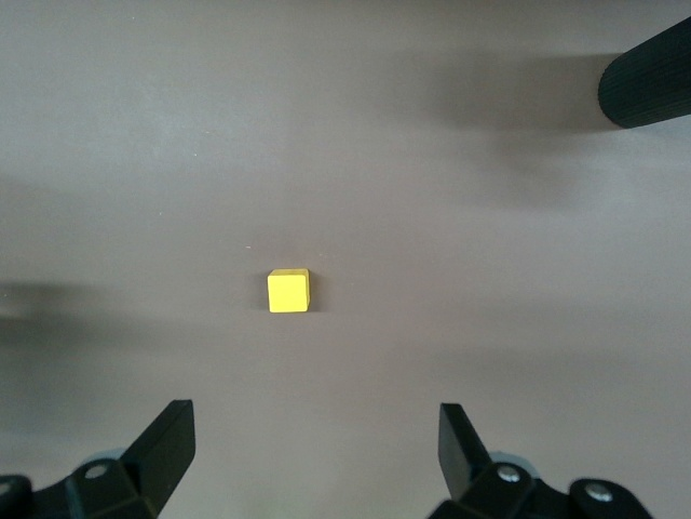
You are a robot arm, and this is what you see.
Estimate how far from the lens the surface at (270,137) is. 565 mm.
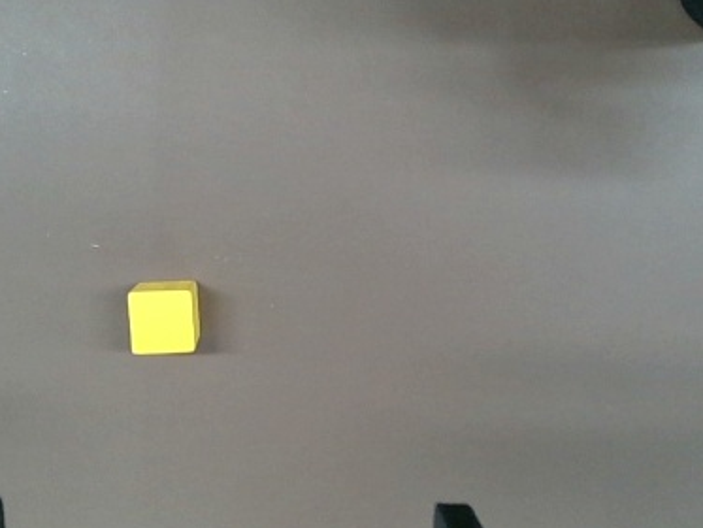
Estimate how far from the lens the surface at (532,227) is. 615 mm.
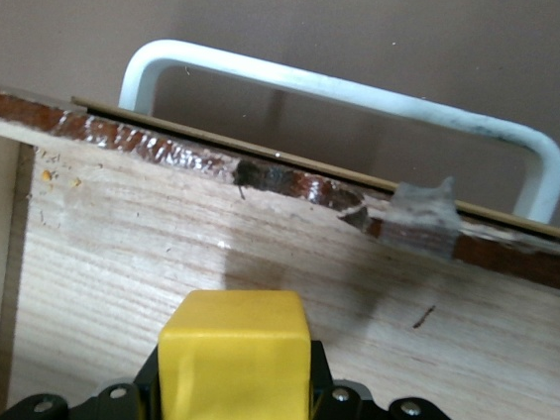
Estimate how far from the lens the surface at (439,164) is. 284 mm.
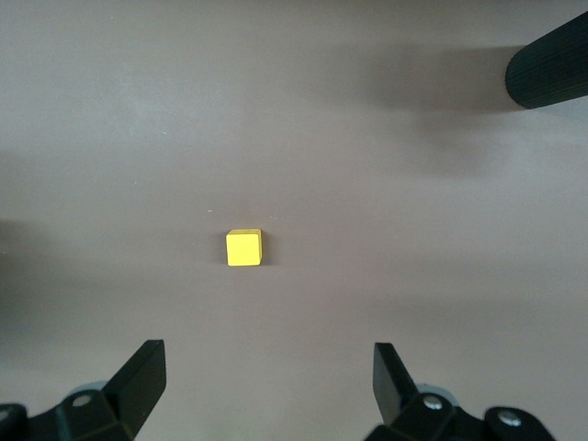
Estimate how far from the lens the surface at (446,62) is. 545 mm.
